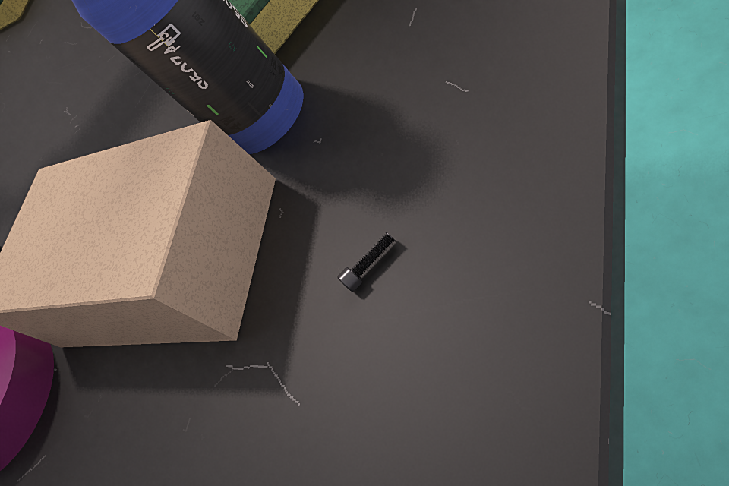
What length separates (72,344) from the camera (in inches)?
10.28

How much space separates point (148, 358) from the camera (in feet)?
0.782

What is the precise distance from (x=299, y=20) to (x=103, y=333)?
178 mm

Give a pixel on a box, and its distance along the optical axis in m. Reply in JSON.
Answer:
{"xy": [137, 243], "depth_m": 0.204}

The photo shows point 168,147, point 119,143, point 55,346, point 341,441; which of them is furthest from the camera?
point 119,143

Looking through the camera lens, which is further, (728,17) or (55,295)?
(728,17)

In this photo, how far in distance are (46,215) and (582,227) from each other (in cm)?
21.2

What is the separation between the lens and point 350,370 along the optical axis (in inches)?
7.44

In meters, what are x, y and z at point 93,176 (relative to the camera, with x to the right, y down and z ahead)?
(-0.112, -0.028, 0.241)

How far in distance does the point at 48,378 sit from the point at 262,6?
0.653 feet

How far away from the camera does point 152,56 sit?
0.219 metres

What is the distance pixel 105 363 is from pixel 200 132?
111mm

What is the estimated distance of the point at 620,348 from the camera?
0.559 ft

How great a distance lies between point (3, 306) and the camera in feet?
0.750

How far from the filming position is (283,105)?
0.842 feet

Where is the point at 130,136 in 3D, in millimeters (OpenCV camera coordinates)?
(-134, -61, 332)

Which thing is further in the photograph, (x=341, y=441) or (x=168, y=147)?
(x=168, y=147)

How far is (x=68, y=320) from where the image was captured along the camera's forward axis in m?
0.225
